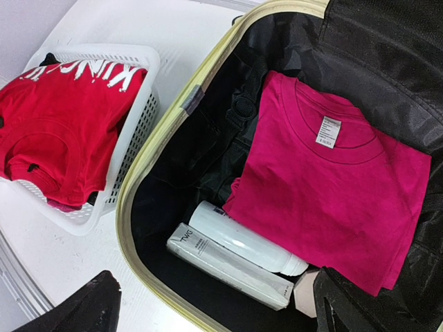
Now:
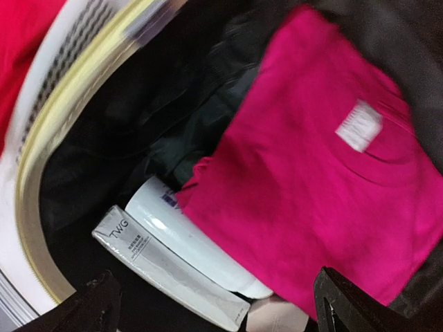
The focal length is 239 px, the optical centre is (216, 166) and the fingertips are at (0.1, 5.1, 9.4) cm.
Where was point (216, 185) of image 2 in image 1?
[247, 192]
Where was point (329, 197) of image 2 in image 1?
[325, 184]
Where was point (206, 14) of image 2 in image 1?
[219, 91]
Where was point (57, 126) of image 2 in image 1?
[147, 162]
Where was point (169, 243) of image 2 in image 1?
[223, 242]
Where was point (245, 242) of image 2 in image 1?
[275, 225]
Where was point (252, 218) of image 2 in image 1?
[276, 208]
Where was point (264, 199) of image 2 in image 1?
[281, 194]
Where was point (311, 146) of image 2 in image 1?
[302, 155]
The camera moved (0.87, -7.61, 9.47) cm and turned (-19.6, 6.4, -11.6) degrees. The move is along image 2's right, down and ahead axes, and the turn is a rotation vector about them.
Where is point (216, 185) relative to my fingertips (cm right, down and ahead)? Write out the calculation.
In image 1: (247, 192)
Lens distortion: small
With the camera's turn undone = (247, 192) rotated by (19.6, -6.4, 11.6) degrees = (223, 113)
Parallax in y = 113 − 185 = -72 px
Pixels from centre = 113 − 166 = -53 px
Depth = (focal length × move down − pixels from centre × move ahead) ÷ parallax = (239 × (-7.61) − (-53) × 9.47) ÷ (-72) = (-1818.79 − (-501.91)) ÷ (-72) = -1316.88 ÷ (-72) = 18.3 cm
Right of the camera = (x − centre x) × depth ÷ focal length = (216 − 216) × 18.3 ÷ 239 = 0.0 cm
Down from the camera = (y − centre y) × depth ÷ focal length = (185 − 166) × 18.3 ÷ 239 = 1.5 cm
Offset = (right, down, depth) − fingertips = (0.0, 1.5, 18.3) − (0.1, 5.1, 9.4) = (-0.1, -3.6, 8.9) cm
Between the fingers? no
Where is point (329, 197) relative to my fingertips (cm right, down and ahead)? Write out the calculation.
In image 1: (325, 184)
Lens distortion: significant, but it mostly cancels in the depth
With the camera's turn undone = (325, 184) rotated by (19.6, -6.4, 11.6) degrees = (298, 121)
Parallax in y = 121 − 197 = -76 px
Pixels from centre = 121 − 166 = -45 px
Depth = (focal length × move down − pixels from centre × move ahead) ÷ parallax = (239 × (-7.61) − (-45) × 9.47) ÷ (-76) = (-1818.79 − (-426.15)) ÷ (-76) = -1392.64 ÷ (-76) = 18.3 cm
Right of the camera ≈ 9.5 cm
Down from the camera ≈ 2.6 cm
Offset = (right, down, depth) − fingertips = (9.5, 2.6, 18.3) − (0.1, 5.1, 9.4) = (9.4, -2.5, 8.9) cm
Between the fingers? no
